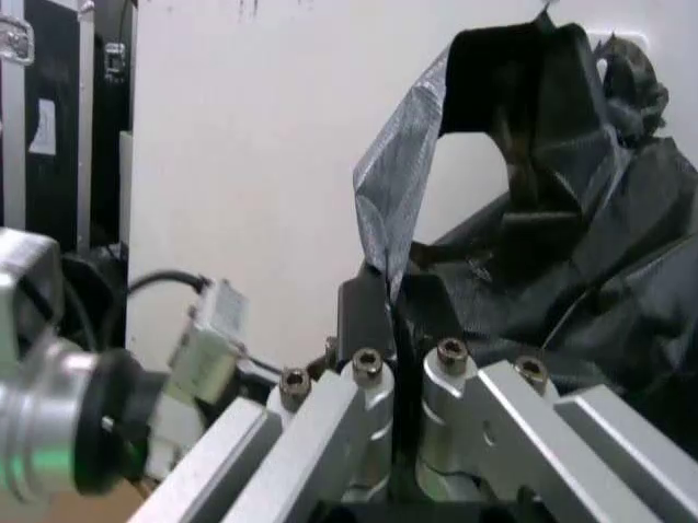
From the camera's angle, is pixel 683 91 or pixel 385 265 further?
pixel 683 91

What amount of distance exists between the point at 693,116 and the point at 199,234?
612mm

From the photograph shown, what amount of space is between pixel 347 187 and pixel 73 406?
31.3cm

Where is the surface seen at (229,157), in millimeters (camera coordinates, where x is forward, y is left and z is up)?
(552, 186, 122)

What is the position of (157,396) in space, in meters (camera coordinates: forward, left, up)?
(0.220, 0.120, -0.064)

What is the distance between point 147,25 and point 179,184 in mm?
243

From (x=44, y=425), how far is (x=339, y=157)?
13.24 inches

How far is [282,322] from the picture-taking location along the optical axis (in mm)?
505

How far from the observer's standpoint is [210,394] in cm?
21.0

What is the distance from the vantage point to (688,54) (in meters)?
0.269

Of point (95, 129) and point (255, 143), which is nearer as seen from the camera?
point (255, 143)

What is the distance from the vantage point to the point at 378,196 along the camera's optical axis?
12.4 cm

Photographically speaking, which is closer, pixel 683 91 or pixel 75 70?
pixel 683 91

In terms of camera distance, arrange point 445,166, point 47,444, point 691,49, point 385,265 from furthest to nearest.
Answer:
point 445,166 > point 691,49 > point 47,444 > point 385,265

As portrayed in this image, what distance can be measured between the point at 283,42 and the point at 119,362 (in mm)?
381

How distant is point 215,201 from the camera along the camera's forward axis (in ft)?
1.889

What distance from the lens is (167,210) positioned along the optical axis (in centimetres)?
65.1

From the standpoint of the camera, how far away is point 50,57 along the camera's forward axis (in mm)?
899

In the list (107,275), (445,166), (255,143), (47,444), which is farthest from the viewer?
(107,275)

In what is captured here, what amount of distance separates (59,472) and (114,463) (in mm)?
28

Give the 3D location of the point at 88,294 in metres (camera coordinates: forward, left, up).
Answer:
(0.839, 0.625, -0.060)

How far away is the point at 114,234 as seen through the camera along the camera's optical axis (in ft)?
3.684

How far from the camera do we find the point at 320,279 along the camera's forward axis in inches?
18.34
